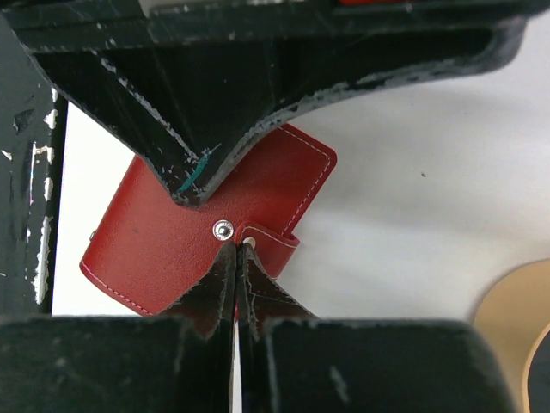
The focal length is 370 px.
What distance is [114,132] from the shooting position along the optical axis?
0.359ft

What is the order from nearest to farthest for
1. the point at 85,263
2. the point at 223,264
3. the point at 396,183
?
the point at 223,264 → the point at 85,263 → the point at 396,183

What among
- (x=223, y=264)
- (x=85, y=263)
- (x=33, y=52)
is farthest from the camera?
(x=85, y=263)

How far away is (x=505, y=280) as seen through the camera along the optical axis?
0.186 metres

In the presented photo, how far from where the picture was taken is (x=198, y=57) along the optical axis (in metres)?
0.085

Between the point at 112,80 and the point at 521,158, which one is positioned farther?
the point at 521,158

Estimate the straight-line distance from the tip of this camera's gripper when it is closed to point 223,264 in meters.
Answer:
0.032

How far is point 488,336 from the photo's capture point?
0.585ft

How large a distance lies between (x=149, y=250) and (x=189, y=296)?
0.072 metres

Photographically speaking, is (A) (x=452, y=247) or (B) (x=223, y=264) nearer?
(B) (x=223, y=264)

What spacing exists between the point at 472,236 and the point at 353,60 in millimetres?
157

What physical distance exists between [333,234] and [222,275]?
0.092 m

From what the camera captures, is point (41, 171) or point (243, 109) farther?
point (41, 171)

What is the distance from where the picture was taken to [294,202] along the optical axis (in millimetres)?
153

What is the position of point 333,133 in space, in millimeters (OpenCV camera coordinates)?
(27, -34, 177)

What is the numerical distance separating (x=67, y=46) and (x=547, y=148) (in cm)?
20.3

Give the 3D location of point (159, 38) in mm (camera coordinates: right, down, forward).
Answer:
(-17, -25, 54)

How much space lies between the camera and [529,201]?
189 mm

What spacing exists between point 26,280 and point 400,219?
0.191 metres

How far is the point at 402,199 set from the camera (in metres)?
0.185

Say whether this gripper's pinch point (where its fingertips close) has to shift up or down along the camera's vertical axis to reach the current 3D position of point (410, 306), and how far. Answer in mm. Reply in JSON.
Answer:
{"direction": "down", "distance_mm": 34}

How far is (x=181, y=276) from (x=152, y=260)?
0.014 meters

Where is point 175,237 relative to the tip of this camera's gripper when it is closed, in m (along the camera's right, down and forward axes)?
(-0.026, -0.004, 0.004)

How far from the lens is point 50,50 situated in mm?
77

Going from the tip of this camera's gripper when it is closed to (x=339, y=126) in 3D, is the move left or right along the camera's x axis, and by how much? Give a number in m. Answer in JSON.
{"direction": "right", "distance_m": 0.045}

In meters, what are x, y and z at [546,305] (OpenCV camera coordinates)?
(0.108, 0.040, 0.157)

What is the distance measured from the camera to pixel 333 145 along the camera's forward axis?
178 mm
